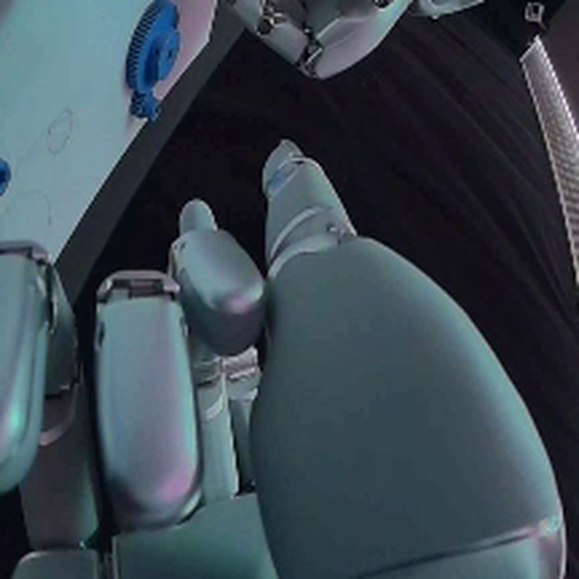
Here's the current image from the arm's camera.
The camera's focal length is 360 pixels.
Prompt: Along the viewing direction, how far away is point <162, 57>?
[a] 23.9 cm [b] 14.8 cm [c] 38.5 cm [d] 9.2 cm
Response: a

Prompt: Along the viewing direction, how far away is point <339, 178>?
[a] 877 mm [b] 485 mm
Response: a

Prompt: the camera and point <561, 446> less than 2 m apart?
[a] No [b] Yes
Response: b

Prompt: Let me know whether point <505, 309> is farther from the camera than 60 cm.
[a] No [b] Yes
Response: b

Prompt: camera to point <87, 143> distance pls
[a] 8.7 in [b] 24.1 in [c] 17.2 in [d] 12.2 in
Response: a

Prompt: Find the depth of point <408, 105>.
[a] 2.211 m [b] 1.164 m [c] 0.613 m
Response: b

